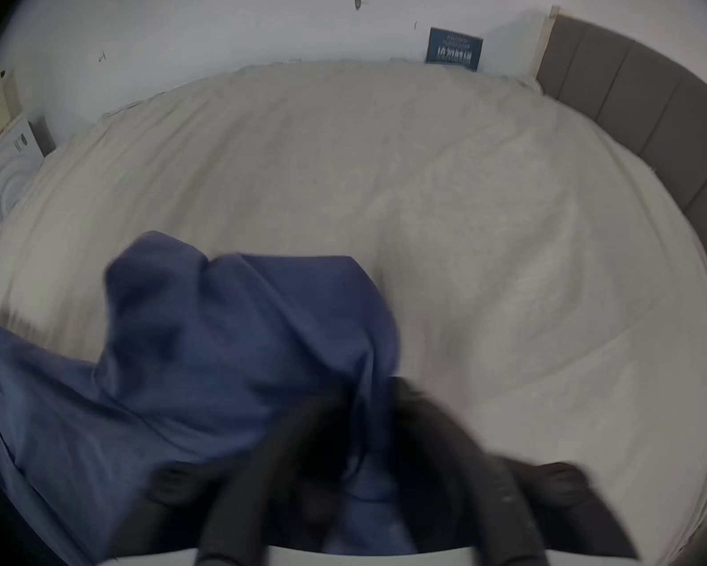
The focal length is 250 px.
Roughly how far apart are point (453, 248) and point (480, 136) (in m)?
0.171

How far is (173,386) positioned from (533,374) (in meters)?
0.189

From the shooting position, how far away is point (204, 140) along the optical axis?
0.221m

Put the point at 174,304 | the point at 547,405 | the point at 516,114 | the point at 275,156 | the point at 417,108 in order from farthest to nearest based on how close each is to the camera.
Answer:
the point at 516,114
the point at 417,108
the point at 275,156
the point at 174,304
the point at 547,405

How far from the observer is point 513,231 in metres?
0.150

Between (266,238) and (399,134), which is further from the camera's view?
(399,134)

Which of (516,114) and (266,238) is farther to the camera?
(516,114)

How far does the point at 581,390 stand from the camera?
0.097m

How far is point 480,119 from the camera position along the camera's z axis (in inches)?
9.69

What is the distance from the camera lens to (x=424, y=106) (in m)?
0.259

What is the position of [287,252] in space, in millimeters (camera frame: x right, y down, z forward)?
(-39, -18, 143)

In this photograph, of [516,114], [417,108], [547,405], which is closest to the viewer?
[547,405]

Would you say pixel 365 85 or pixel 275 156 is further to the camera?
pixel 365 85

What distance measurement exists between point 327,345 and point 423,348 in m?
0.046

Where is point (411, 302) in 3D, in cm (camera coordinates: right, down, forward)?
(3.0, 1.0, 12.8)

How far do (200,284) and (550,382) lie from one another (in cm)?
20.4

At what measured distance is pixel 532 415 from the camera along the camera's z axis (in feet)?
0.315

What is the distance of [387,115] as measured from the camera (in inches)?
9.28

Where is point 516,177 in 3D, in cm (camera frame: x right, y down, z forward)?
(14.4, -9.4, 18.1)

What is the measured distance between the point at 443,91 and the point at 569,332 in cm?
38.9

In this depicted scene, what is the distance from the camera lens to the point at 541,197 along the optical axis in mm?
169

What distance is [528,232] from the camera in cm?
15.0

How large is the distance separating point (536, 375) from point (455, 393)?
0.163ft
